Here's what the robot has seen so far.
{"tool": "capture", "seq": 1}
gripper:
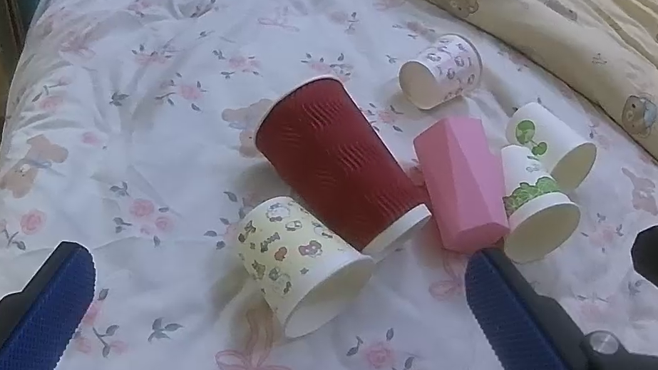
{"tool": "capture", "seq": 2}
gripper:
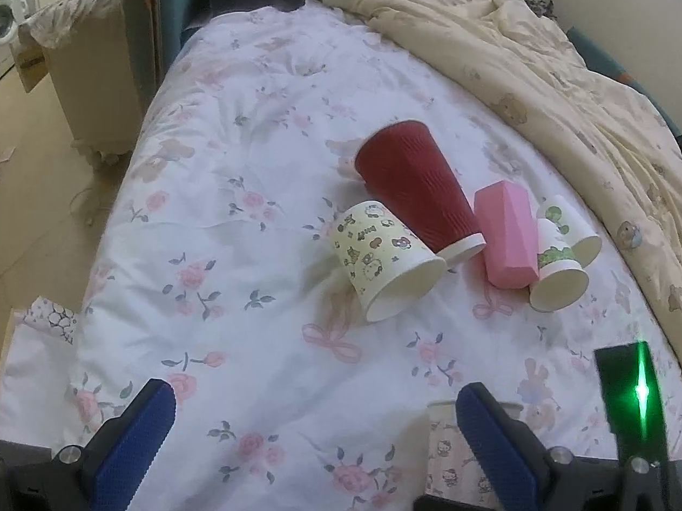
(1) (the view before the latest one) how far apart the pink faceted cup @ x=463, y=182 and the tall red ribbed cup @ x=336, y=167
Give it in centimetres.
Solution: 10.0
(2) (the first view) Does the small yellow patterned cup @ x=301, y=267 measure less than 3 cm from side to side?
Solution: No.
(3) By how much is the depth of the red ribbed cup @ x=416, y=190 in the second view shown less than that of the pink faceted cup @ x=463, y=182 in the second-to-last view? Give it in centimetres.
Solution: 4.6
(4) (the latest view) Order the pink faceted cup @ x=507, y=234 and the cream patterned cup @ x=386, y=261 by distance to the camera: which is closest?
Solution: cream patterned cup
